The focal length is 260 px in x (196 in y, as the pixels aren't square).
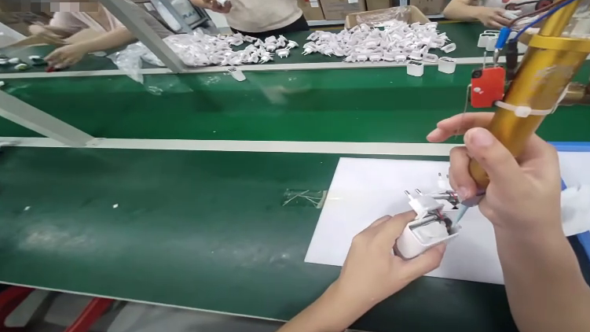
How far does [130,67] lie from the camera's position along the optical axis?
105.4 centimetres

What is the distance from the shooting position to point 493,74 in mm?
103

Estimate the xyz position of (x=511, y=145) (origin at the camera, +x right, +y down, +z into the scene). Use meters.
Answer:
(0.129, -0.015, 0.124)

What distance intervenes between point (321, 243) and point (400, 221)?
0.657ft

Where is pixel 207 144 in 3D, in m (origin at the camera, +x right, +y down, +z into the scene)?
(-0.180, -0.065, 0.641)

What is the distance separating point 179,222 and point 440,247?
0.46 m

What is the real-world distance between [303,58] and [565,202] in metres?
0.89

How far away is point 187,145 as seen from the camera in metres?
0.68

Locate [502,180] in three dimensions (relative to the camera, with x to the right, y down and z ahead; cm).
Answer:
(11.7, 1.2, 12.1)

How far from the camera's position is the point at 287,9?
1008 mm

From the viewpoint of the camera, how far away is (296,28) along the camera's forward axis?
113.3cm

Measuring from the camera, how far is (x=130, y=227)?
0.59 metres

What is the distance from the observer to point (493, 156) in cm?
11.7

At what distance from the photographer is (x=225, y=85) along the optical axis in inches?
35.28

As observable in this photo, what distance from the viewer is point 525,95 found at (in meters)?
0.10

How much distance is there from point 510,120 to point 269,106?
0.71 m

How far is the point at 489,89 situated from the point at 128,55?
4.022 ft
